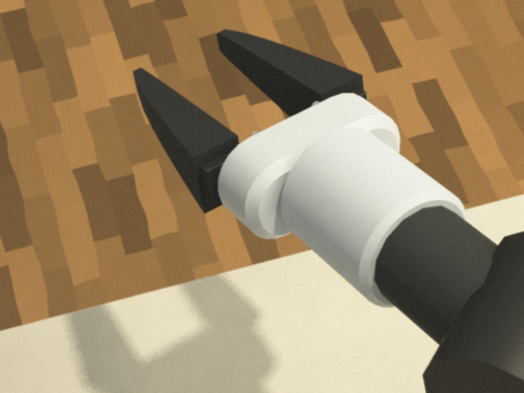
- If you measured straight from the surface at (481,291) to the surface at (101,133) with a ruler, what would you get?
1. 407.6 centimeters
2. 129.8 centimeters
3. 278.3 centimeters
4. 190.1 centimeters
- 2
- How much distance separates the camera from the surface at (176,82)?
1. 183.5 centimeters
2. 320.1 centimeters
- 1
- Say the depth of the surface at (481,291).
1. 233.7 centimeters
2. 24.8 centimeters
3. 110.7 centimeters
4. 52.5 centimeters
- 4
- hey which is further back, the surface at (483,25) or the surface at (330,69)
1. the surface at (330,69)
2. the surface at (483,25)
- 2
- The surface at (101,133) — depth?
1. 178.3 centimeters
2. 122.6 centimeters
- 1
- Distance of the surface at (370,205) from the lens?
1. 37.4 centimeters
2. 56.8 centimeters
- 2
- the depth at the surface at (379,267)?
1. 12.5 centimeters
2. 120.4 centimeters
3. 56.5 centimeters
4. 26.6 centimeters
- 3
